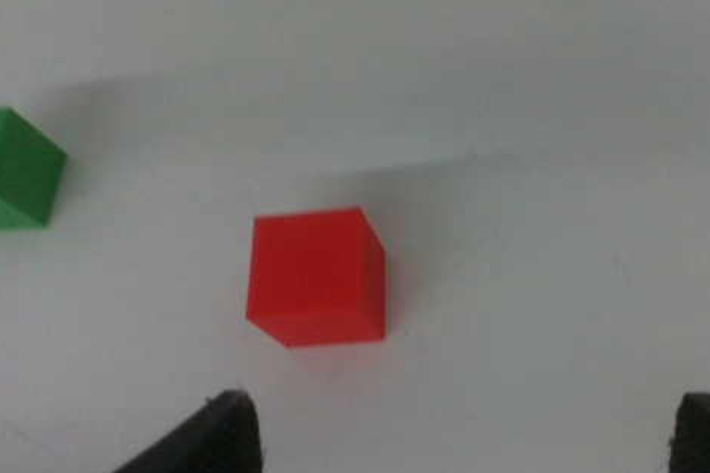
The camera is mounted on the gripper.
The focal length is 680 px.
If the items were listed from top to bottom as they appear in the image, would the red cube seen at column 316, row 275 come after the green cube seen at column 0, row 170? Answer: Yes
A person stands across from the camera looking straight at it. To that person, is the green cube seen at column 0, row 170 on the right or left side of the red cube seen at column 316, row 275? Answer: Right
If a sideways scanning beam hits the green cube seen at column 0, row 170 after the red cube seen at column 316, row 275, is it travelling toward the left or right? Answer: Left
